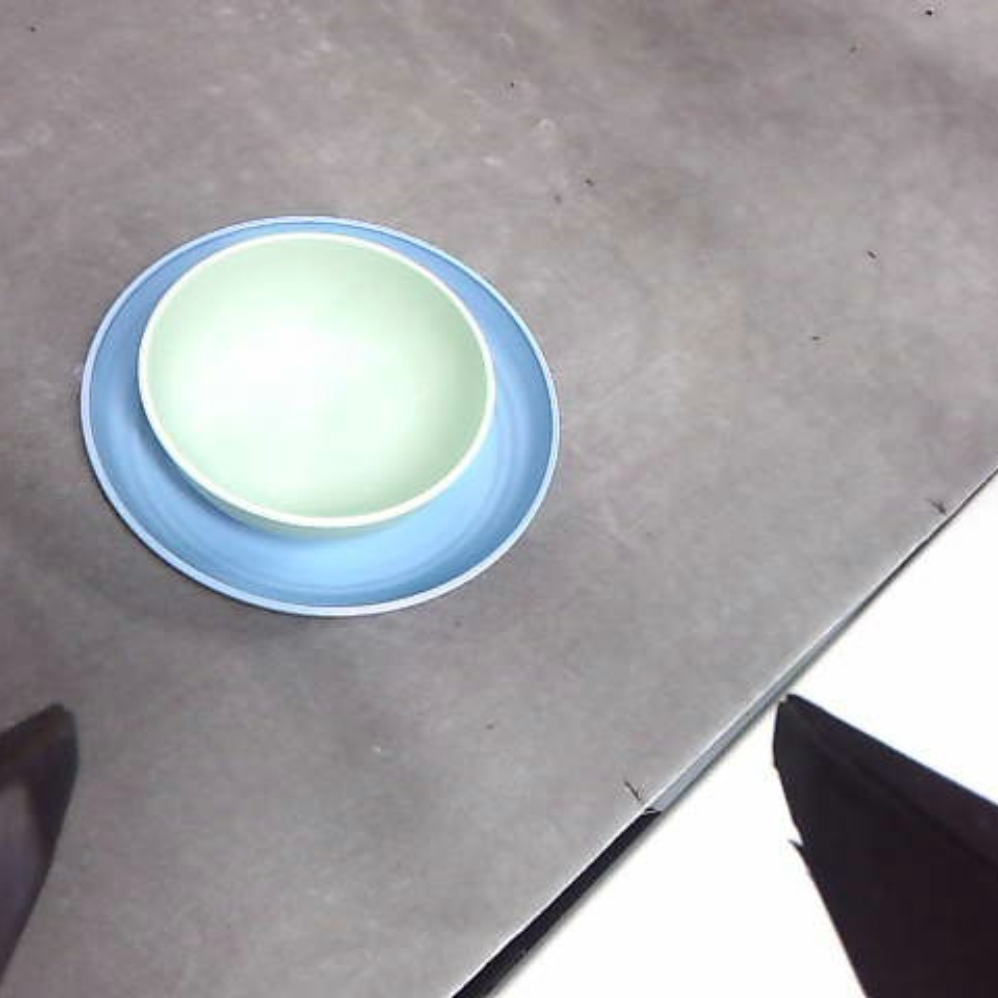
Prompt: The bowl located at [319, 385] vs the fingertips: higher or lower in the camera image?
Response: higher

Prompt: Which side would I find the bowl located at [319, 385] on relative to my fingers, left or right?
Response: left

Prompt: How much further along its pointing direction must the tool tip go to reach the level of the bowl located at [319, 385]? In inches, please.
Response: 12.2

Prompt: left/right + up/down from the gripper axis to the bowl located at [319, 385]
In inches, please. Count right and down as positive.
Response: (-2.0, 1.1)

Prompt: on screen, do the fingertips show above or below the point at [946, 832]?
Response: above

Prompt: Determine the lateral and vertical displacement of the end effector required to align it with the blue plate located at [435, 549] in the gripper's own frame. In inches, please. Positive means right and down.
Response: (0.1, 3.4)

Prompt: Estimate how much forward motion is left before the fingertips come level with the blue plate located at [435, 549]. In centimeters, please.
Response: 25.5

